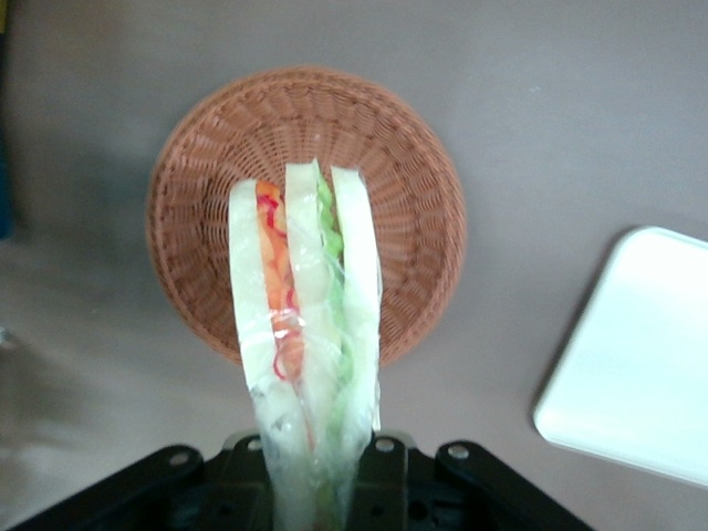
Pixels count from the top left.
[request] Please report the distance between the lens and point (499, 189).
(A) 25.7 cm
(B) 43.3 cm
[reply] B
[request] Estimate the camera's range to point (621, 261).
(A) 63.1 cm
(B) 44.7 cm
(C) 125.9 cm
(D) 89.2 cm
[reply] B
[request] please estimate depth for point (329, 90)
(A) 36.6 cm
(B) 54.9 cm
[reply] A
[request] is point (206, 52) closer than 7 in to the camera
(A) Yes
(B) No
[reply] B
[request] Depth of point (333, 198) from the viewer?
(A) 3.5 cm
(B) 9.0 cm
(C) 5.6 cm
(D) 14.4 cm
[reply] D
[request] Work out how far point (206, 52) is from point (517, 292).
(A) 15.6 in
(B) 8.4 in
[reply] A
